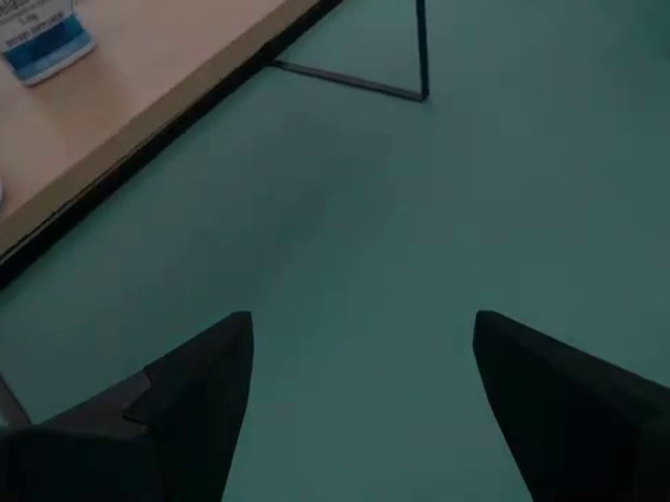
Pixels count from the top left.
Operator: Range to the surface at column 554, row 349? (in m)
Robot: Close to 0.083 m.
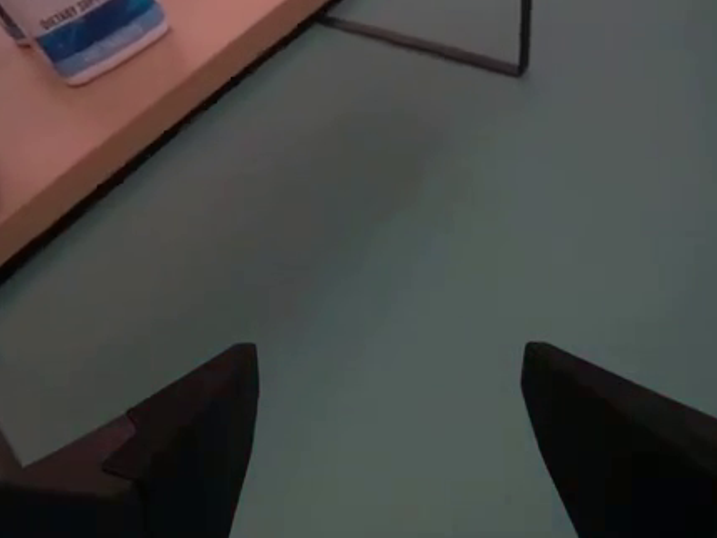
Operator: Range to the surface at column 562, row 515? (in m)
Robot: Close to 0.216 m.
